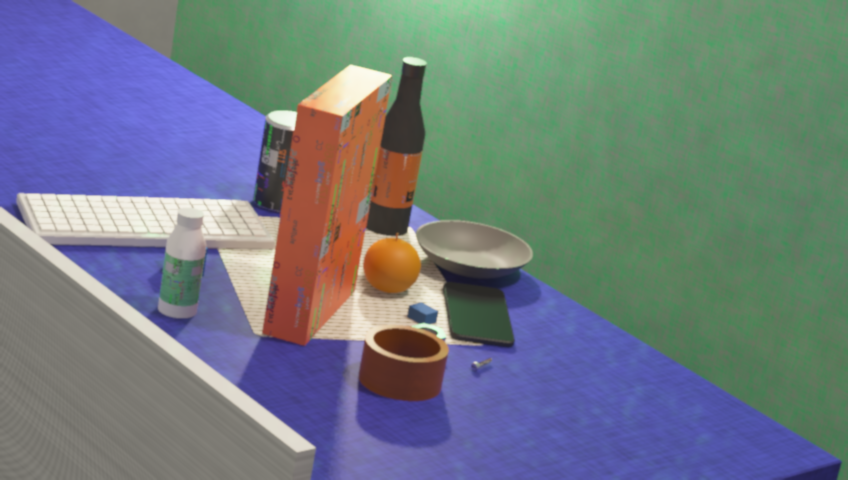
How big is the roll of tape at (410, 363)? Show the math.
Real span ~ 9.1 cm
Edge pixels: (362, 355), (444, 370)
Span in the image = sqrt((444 - 362)**2 + (370 - 355)**2) = 83 px
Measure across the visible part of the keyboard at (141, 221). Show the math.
Real span ~ 29.9 cm
Edge pixels: (24, 218), (263, 225)
Span in the image = sqrt((263 - 24)**2 + (225 - 218)**2) = 239 px
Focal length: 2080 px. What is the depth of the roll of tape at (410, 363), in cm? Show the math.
Depth = focal length * real span / span in the image = 2080 * 9.1 / 83 = 228.0 cm
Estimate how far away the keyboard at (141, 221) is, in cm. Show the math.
Depth = focal length * real span / span in the image = 2080 * 29.9 / 239 = 260.2 cm
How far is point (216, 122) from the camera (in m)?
3.014
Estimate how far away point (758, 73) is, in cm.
265.8
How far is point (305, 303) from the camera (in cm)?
233.5
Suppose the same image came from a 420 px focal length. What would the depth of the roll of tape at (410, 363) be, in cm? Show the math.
Depth = focal length * real span / span in the image = 420 * 9.1 / 83 = 46.0 cm
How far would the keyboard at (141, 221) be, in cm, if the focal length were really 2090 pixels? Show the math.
Depth = focal length * real span / span in the image = 2090 * 29.9 / 239 = 261.5 cm
